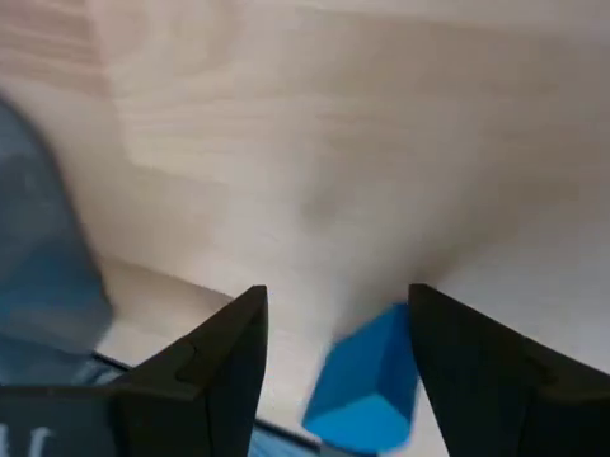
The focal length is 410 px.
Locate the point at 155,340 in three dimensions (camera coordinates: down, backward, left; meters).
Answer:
(0.052, -0.189, 0.070)

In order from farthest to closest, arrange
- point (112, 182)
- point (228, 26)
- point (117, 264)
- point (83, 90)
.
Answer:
point (117, 264), point (112, 182), point (83, 90), point (228, 26)

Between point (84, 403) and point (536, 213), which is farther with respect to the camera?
point (536, 213)

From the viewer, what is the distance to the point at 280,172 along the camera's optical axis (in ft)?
0.328

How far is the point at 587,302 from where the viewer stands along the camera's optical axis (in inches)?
3.61

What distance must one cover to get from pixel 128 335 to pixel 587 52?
7.88 inches

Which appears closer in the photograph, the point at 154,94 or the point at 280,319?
the point at 154,94

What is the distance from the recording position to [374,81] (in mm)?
78

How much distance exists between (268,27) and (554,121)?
2.14 inches

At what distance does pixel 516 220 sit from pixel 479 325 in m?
0.024

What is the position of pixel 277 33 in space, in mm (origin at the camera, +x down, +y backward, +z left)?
(-37, -79, 5)

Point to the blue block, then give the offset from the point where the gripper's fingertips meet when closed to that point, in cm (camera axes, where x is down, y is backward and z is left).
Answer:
(365, 380), offset (1.9, 0.7, -0.7)

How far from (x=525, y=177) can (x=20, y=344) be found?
0.163 m

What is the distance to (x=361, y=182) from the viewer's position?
0.306ft

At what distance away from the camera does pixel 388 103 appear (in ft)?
0.261

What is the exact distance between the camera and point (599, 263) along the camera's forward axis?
0.085 m

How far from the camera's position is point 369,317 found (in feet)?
0.404

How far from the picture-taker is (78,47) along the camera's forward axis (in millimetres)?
98
